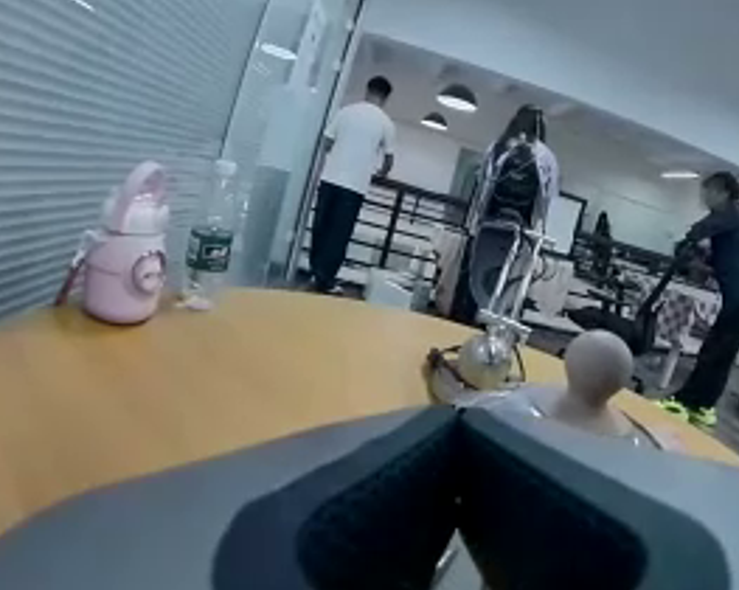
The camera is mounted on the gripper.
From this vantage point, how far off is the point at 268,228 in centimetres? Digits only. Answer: 231
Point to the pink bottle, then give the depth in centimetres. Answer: 130,254, 51 cm
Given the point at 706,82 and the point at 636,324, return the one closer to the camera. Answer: point at 636,324
